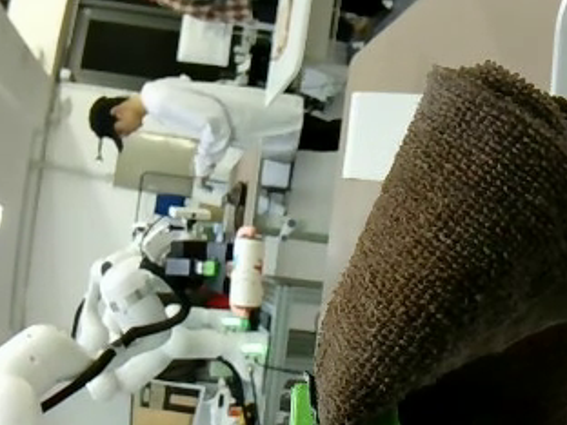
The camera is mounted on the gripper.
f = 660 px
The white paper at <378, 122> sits 78.4 centimeters from the camera.
